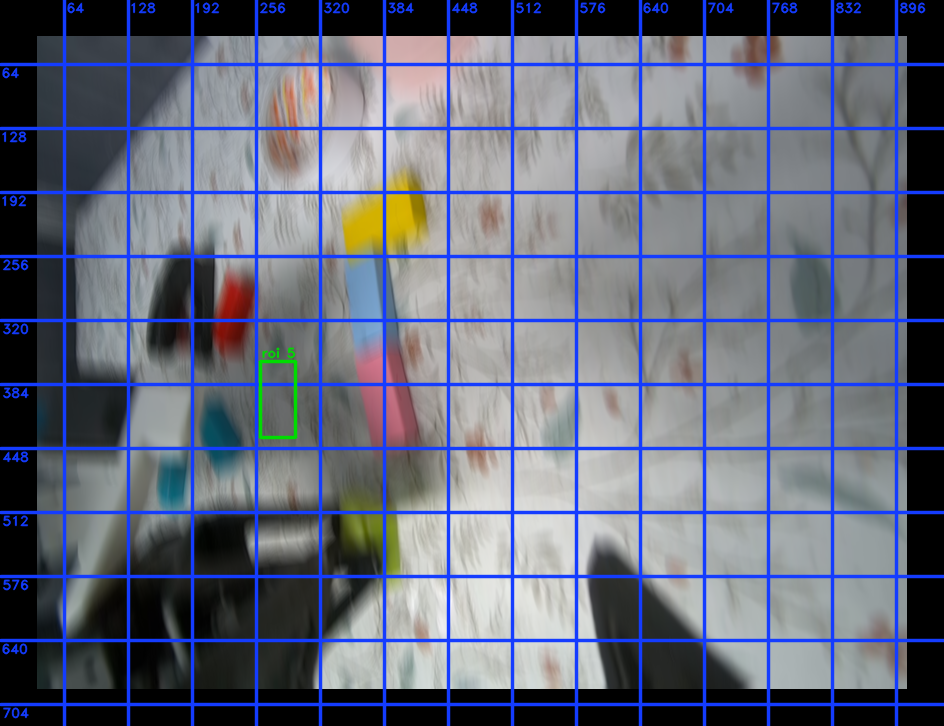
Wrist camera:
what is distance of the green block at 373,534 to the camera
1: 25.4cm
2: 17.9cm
2
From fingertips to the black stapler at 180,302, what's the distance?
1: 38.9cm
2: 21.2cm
1
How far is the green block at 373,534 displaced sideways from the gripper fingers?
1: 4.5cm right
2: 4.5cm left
2
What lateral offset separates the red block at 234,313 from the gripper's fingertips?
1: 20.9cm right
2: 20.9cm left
2
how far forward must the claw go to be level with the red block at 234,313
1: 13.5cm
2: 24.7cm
2
